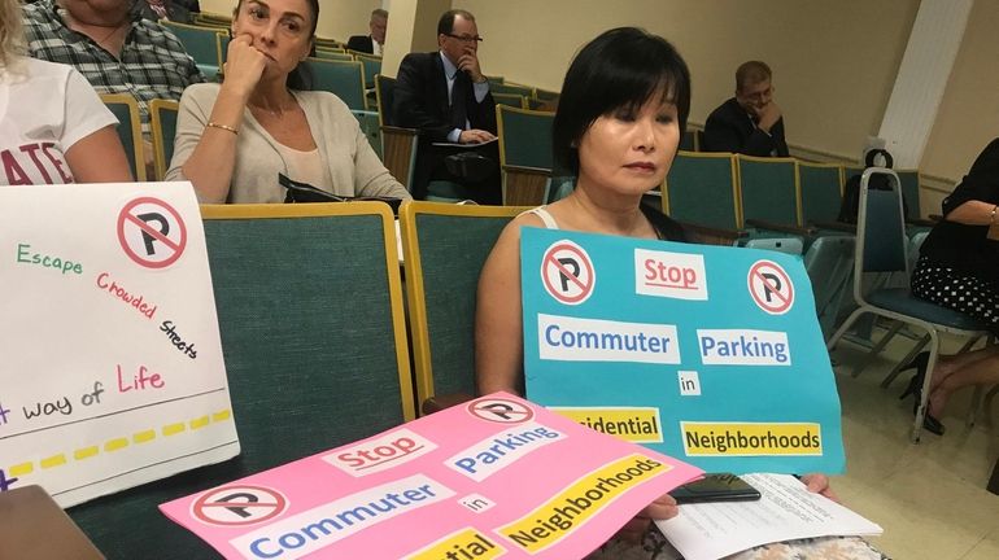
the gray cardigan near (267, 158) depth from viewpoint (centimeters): 192.7
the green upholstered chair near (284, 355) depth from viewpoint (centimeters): 138.1
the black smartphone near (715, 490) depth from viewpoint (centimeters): 132.7
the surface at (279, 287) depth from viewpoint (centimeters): 138.1
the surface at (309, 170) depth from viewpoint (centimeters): 199.2
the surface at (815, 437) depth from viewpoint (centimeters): 147.7
